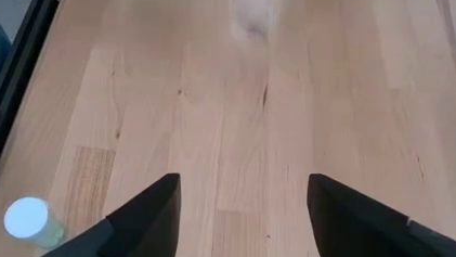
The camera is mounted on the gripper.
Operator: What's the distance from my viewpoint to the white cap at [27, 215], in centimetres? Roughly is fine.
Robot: approximately 23 centimetres
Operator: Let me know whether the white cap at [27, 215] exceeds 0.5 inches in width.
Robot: yes
